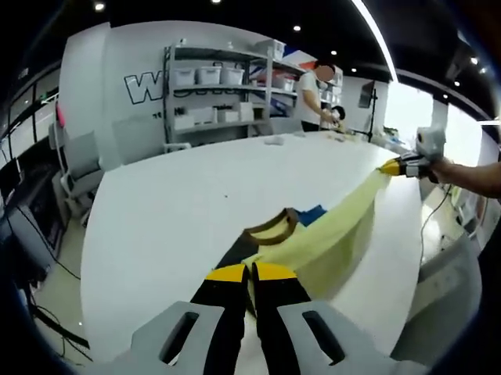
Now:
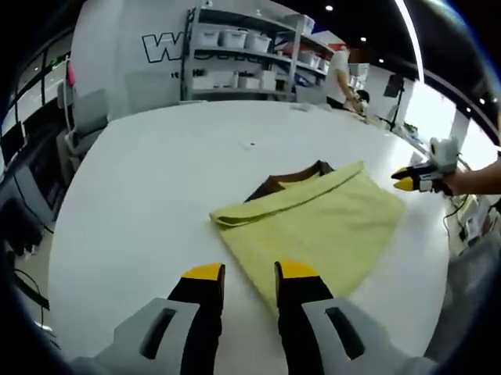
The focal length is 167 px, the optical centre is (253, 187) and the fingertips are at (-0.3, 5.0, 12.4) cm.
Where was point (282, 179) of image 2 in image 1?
[255, 230]
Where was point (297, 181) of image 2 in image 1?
[268, 229]
